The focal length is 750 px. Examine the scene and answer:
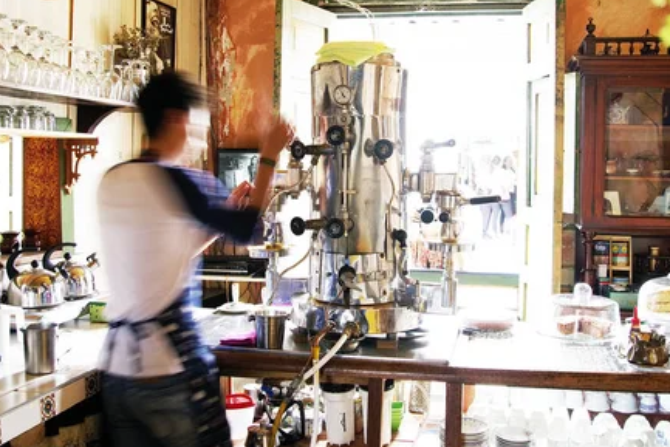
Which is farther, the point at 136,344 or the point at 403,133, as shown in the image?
the point at 403,133

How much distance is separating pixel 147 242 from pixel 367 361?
2.31 feet

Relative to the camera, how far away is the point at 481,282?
8192mm

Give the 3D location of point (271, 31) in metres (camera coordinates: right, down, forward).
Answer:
(-0.43, -1.30, 5.05)

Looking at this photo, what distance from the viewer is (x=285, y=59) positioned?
15.3 feet

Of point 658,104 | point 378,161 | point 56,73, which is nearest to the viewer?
point 378,161

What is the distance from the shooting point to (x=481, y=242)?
28.3ft

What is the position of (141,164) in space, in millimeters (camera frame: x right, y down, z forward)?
(-476, -145, 1859)

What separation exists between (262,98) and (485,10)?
1590 mm

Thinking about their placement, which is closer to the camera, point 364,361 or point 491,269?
point 364,361

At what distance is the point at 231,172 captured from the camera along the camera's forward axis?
501cm

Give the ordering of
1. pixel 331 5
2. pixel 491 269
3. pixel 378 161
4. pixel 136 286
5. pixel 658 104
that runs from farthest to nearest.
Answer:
pixel 491 269
pixel 331 5
pixel 658 104
pixel 378 161
pixel 136 286

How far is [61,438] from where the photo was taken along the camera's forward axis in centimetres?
244

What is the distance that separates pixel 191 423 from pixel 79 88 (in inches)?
69.7

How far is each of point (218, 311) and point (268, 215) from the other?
30.4 inches

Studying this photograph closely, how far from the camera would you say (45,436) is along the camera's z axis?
8.03 ft

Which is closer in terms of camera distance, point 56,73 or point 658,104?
point 56,73

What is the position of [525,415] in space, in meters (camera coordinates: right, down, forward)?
(0.62, 0.63, 2.44)

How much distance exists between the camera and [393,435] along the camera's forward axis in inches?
95.0

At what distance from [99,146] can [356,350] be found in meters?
2.28

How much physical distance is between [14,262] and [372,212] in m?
1.48

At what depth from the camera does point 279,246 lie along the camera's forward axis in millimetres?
2271

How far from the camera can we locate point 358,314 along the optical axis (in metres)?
2.24
